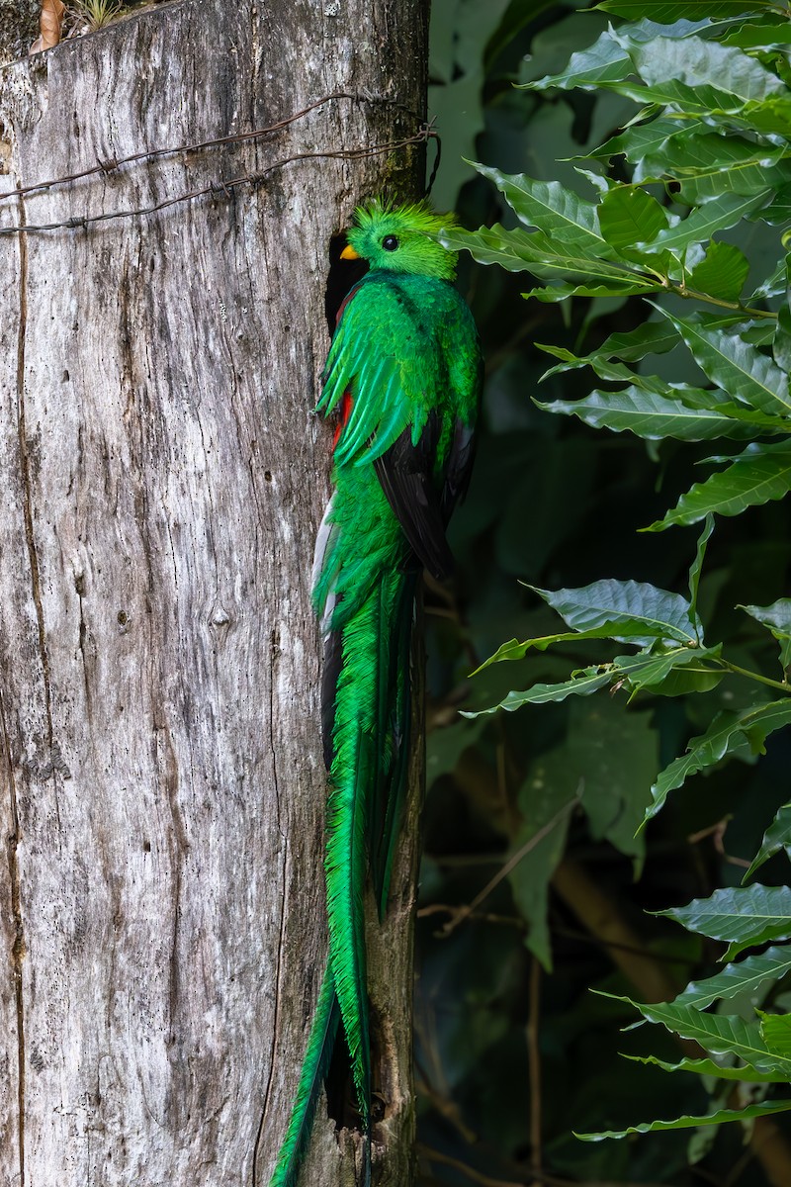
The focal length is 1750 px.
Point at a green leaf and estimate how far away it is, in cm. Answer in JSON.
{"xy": [652, 415], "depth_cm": 95.4}
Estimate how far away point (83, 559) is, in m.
1.120
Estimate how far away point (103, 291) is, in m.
1.113
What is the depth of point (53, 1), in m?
1.156
